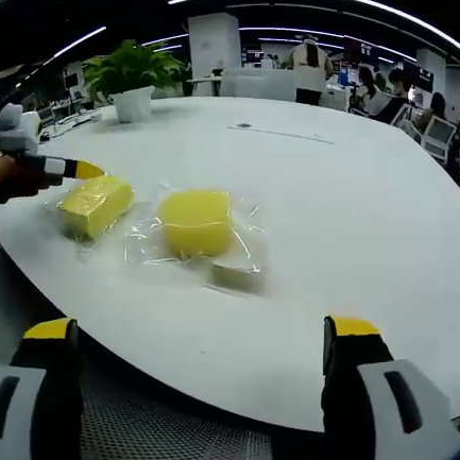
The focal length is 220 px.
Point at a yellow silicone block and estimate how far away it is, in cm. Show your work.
Pixel: (193, 216)
Edge pixels: (164, 225), (230, 221)
Span in pixels = √((230 - 164)² + (225 - 221)²) = 66 px
Real span ≈ 6.3 cm
Distance = focal length × real span / span in pixels = 220 × 6.3 / 66 = 21.0 cm
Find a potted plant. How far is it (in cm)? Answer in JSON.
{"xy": [128, 74], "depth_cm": 61.0}
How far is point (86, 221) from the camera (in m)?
0.242
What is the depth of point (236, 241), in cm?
22.7
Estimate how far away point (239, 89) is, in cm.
108.4
